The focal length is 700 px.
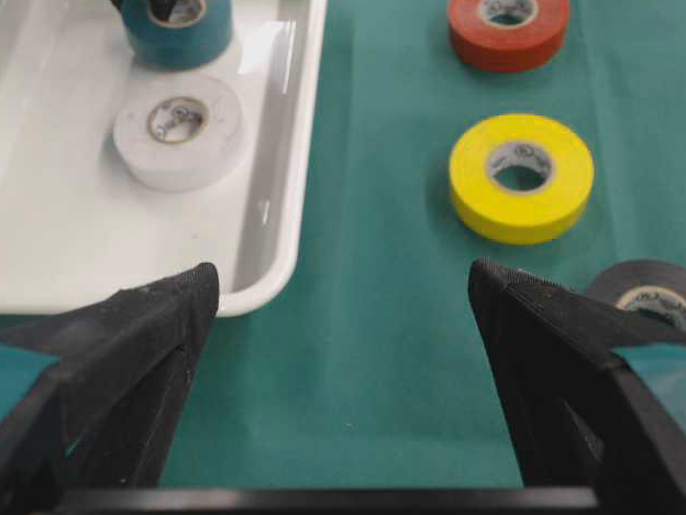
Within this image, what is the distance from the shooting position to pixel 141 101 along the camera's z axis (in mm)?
421

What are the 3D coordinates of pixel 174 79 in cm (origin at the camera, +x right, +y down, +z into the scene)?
(-10.4, -10.9, 42.7)

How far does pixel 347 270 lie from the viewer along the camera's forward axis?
370mm

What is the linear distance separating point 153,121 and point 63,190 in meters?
0.069

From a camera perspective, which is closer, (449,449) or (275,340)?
(449,449)

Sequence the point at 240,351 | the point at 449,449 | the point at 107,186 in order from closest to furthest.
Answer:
the point at 449,449 < the point at 240,351 < the point at 107,186

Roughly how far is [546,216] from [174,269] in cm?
19.9

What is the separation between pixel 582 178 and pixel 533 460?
0.862 feet

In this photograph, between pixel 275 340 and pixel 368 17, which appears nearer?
pixel 275 340

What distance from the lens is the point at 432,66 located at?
441 millimetres

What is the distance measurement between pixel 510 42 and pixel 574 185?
0.363 ft

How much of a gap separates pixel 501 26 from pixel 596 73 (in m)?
0.064

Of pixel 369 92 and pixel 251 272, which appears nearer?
pixel 251 272

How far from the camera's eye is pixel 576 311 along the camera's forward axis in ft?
0.398

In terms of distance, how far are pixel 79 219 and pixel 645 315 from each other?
311 millimetres

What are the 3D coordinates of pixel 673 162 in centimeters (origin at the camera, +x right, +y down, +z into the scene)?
(18.1, -5.2, 38.5)

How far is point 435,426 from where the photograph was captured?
323 millimetres

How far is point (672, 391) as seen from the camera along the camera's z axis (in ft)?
0.300

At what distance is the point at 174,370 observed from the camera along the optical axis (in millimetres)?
141

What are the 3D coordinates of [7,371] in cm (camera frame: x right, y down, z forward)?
(-4.6, 1.6, 9.6)

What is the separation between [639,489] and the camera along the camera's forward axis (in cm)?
8.9

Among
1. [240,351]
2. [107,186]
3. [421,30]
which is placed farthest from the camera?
[421,30]

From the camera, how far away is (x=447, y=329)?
0.347 meters
